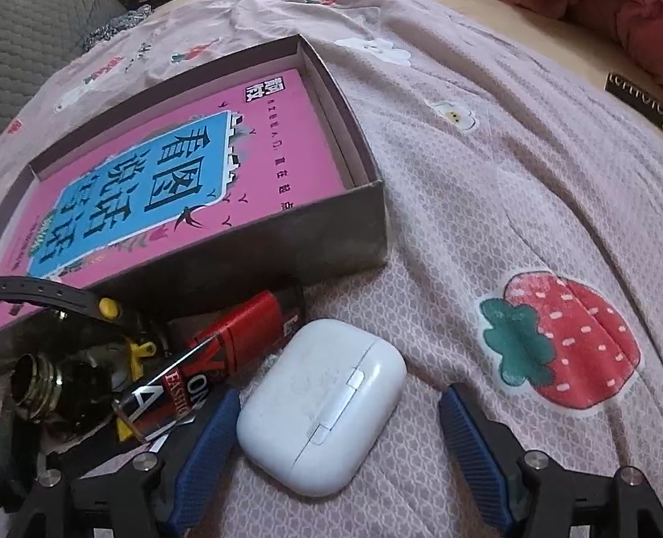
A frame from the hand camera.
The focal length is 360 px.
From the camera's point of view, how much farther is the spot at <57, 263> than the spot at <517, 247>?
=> 0.047 metres.
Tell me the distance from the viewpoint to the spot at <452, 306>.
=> 0.124 metres.
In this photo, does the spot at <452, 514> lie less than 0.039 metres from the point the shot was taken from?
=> No.
